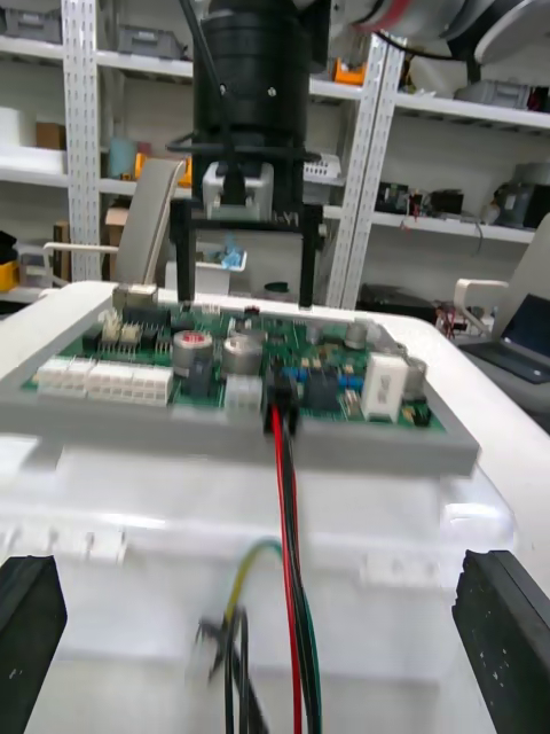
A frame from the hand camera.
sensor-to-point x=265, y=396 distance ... 0.2 m
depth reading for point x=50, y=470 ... 0.2 m
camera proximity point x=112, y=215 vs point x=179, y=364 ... point x=179, y=364
